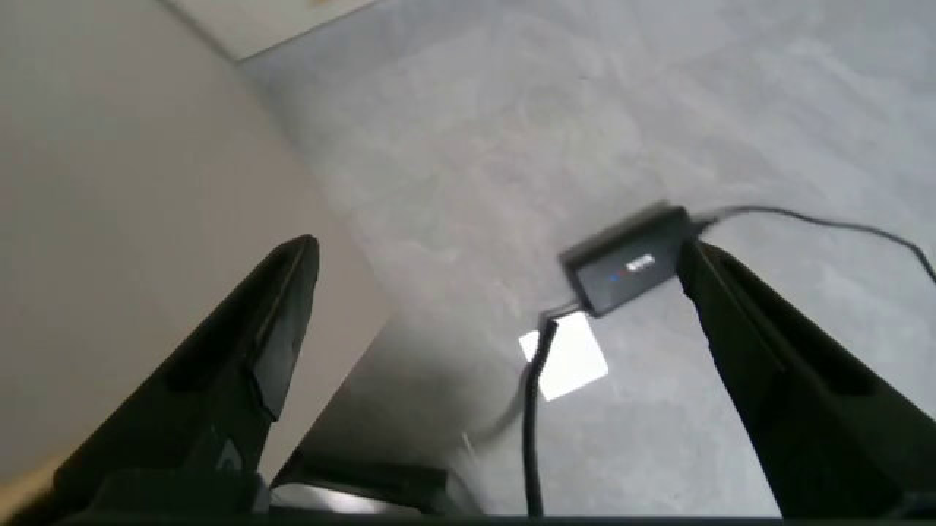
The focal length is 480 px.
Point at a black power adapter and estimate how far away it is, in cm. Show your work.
Position in the image: (622, 262)
Opposite edges: (574, 289), (695, 224)
Size in the image = √((695 - 574)² + (289 - 224)²) = 137 px
Physical size ≈ 21.0 cm
Distance = focal length × physical size / size in the image = 480 × 21.0 / 137 = 73.6 cm
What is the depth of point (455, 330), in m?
0.75
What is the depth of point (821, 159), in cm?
75.6
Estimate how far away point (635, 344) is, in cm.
74.2
